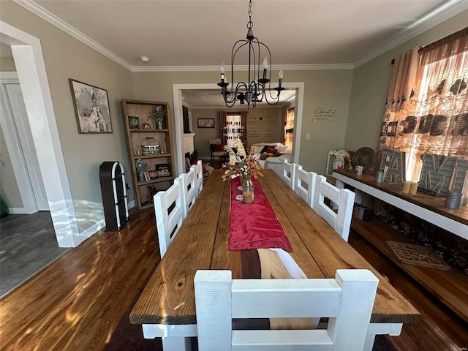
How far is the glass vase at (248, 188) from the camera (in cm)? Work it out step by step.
Endpoints: (247, 176), (248, 203)
True size ≈ 19.8 cm
Size in the image = sqrt((248 - 247)^2 + (203 - 176)^2) = 27 px
Focal length ≈ 190 px
Depth = focal length * true size / size in the image = 190 * 19.8 / 27 = 139.3 cm
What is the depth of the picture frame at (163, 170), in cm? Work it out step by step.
Endpoints: (155, 170), (171, 170)
True size ≈ 28.1 cm
Size in the image = 171 - 155 = 16 px
Depth = focal length * true size / size in the image = 190 * 28.1 / 16 = 333.7 cm
